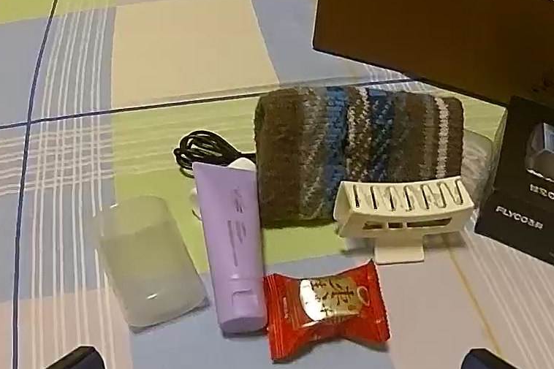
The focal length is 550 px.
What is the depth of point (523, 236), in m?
0.36
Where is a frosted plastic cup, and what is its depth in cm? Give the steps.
Position in the image: (149, 260)
Edges: (107, 277), (184, 244)
Apparent span = √((184 - 107)² + (277 - 244)²) = 84 px
True span ≈ 5.4 cm
Distance from the camera = focal length × true span / apparent span = 550 × 5.4 / 84 = 35.4 cm
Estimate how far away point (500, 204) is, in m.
0.35
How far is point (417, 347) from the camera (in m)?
0.32
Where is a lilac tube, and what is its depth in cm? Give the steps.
Position in the image: (234, 245)
Edges: (206, 250), (262, 244)
Apparent span = √((262 - 206)² + (250 - 244)²) = 56 px
True span ≈ 3.3 cm
Distance from the camera = focal length × true span / apparent span = 550 × 3.3 / 56 = 32.4 cm
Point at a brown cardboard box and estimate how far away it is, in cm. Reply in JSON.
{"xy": [487, 25], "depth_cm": 42.3}
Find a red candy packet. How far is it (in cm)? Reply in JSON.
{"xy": [326, 306], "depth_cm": 30.0}
